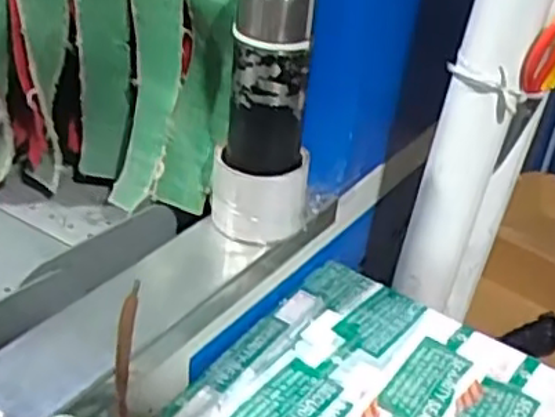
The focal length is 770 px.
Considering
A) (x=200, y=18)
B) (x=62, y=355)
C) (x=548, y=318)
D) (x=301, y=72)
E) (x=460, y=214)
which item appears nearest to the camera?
(x=62, y=355)

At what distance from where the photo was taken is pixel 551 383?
2.280 ft

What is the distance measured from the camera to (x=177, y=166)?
73.7 cm

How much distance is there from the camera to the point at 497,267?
1.175 meters

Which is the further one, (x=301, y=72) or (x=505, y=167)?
(x=505, y=167)

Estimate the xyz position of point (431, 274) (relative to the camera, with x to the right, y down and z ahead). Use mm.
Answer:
(175, 75, 879)

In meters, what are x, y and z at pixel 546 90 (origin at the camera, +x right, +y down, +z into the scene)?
(0.252, -0.111, 0.726)

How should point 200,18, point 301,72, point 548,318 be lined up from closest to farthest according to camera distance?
point 301,72
point 200,18
point 548,318

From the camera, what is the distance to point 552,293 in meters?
1.184

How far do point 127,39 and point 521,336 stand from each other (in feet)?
2.347

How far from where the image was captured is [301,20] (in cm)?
63.2

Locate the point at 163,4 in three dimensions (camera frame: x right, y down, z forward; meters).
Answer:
(-0.101, -0.181, 0.692)

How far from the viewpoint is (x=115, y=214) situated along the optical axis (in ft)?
2.528

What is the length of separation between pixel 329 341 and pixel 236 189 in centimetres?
16.9

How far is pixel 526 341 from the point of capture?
1118mm

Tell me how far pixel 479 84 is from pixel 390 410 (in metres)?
0.296

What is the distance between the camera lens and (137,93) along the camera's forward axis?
74.1 centimetres

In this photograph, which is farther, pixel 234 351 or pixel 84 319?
pixel 234 351

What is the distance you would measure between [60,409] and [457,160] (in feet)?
1.429

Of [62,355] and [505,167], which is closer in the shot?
[62,355]

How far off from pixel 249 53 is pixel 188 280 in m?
0.203

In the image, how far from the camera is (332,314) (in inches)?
29.37

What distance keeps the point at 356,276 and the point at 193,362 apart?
214mm
